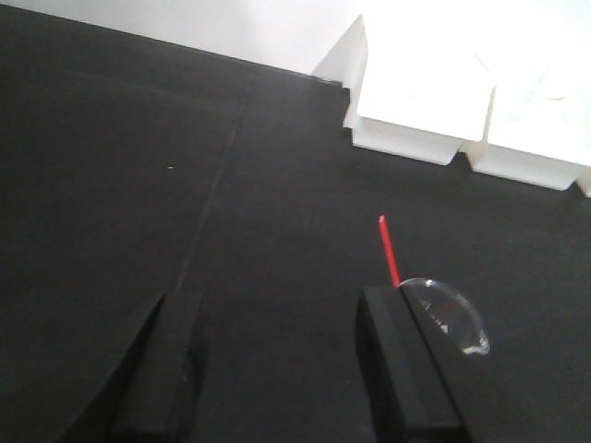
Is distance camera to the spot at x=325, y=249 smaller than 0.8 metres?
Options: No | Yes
Yes
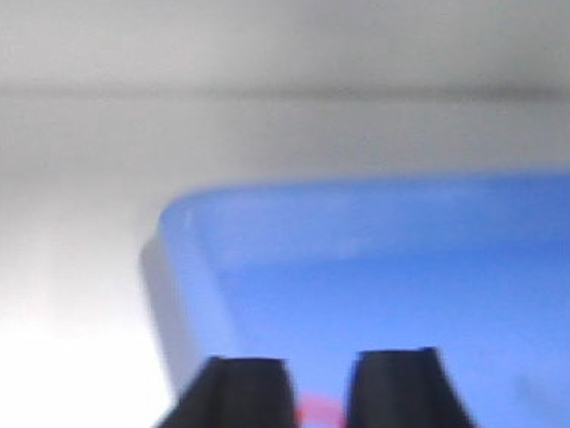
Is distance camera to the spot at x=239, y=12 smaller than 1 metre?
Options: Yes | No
Yes
